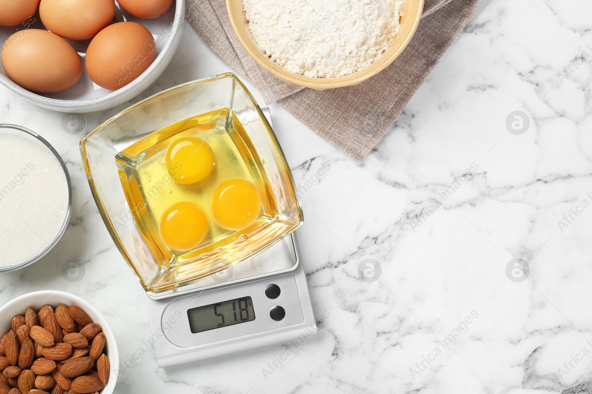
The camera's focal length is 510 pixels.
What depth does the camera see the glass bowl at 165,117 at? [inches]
15 inches
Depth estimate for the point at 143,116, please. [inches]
15 inches
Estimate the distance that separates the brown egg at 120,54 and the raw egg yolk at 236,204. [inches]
5 inches
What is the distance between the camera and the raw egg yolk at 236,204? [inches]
15 inches
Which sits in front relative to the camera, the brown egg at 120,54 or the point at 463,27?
the brown egg at 120,54
